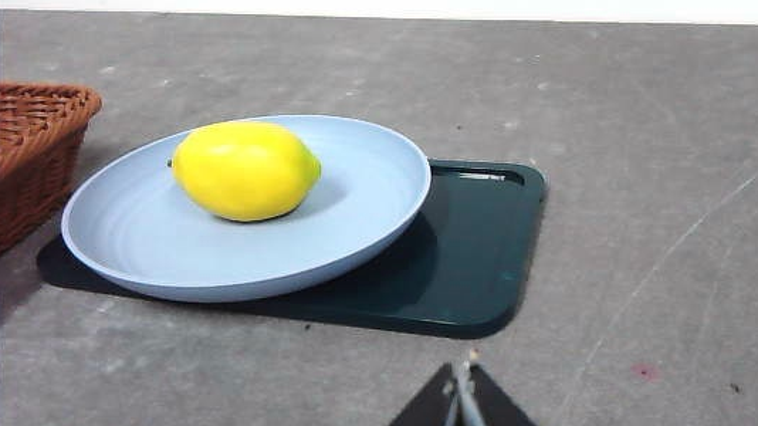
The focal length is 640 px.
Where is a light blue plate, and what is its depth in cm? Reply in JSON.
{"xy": [131, 223], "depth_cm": 36.6}
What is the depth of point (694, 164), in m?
0.430
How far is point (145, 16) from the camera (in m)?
0.782
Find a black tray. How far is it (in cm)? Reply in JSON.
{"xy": [450, 279], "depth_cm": 33.1}
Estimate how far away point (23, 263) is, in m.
0.362
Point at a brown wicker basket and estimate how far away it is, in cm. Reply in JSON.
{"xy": [24, 115], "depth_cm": 41.7}
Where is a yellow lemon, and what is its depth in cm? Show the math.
Location: (242, 169)
Endpoints: (245, 122), (245, 220)
Span in the image = 220 - 122 = 98 px
True span ~ 5.4 cm
Depth = focal length * true span / span in the image = 640 * 5.4 / 98 = 35.3 cm
